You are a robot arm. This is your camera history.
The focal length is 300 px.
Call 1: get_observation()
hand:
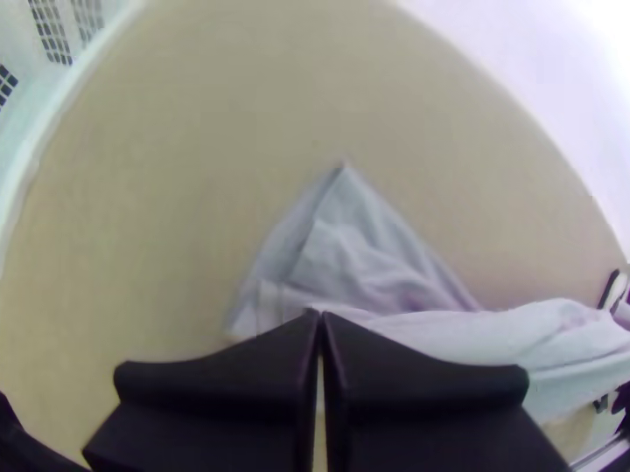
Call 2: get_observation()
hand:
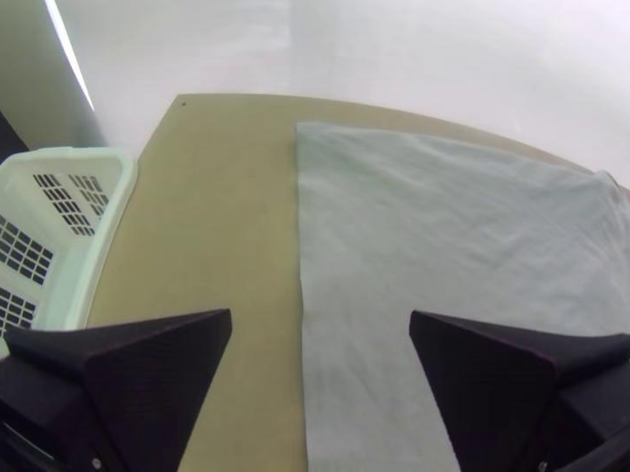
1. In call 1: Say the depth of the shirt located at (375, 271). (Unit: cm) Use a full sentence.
The range from the camera to the shirt located at (375, 271) is 22.8 centimeters.
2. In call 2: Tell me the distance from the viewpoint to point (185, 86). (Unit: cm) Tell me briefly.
The range from the camera to point (185, 86) is 51.2 centimeters.
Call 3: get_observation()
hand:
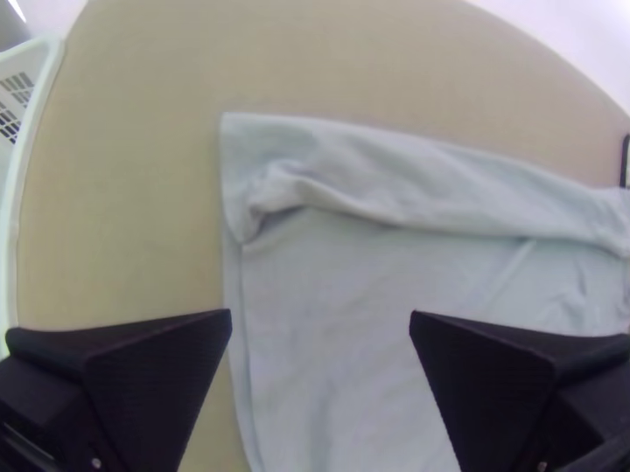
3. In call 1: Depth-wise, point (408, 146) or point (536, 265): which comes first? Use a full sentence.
Of point (408, 146) and point (536, 265), the lower depth value goes to point (408, 146).
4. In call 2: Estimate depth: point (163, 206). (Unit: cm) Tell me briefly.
The distance from the camera to point (163, 206) is 30.3 centimeters.
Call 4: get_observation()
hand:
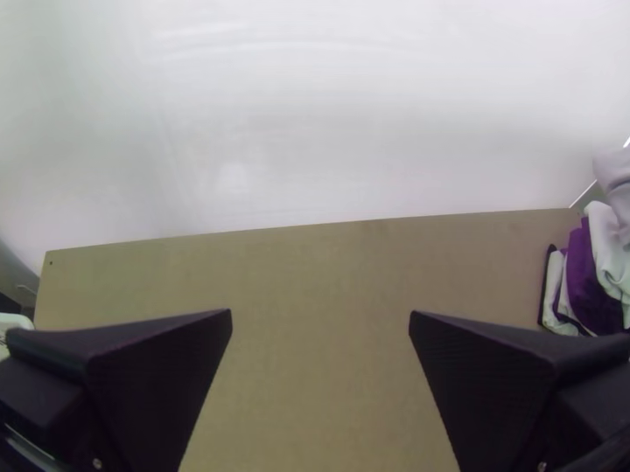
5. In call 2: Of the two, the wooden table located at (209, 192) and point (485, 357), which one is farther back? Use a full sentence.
Of the pair the wooden table located at (209, 192) and point (485, 357), the one farther out is the wooden table located at (209, 192).
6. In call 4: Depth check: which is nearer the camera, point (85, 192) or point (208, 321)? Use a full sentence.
Between point (85, 192) and point (208, 321), the lens is nearest to point (208, 321).
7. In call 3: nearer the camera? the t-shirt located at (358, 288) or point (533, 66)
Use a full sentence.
For the t-shirt located at (358, 288) versus point (533, 66), closer to the camera is the t-shirt located at (358, 288).
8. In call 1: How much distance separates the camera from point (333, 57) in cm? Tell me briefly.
Point (333, 57) sits 25.1 centimeters from the camera.
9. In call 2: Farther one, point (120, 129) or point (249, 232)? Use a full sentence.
Of point (120, 129) and point (249, 232), the more distant from the viewpoint is point (120, 129).
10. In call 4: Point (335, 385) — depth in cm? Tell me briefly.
The camera sees point (335, 385) at a depth of 34.6 centimeters.
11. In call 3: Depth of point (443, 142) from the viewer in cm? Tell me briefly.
Point (443, 142) sits 25.5 centimeters from the camera.
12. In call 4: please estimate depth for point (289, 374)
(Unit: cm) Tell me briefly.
The distance between the lens and point (289, 374) is 34.9 centimeters.
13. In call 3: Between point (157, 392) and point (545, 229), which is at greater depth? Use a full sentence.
Checking point (157, 392) against point (545, 229), the farther from the camera turns out to be point (545, 229).
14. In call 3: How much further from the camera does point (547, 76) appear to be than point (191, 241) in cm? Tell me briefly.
The extra depth of point (547, 76) over point (191, 241) is 10.1 centimeters.
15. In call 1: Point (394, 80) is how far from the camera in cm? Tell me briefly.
In camera coordinates, point (394, 80) has a depth of 27.0 centimeters.
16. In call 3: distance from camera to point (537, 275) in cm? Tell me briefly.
Measured from the camera, point (537, 275) is 25.9 centimeters away.
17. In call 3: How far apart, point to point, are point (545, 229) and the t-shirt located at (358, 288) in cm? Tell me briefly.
Point (545, 229) and the t-shirt located at (358, 288) are 23.4 centimeters apart.
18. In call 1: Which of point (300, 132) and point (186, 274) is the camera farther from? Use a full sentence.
Between point (300, 132) and point (186, 274), the object deeper in the scene is point (300, 132).
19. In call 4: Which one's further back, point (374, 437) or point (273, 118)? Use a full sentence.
Between point (374, 437) and point (273, 118), the greater distance from the camera belongs to point (273, 118).
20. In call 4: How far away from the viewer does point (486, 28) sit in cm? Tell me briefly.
In camera coordinates, point (486, 28) has a depth of 30.3 centimeters.
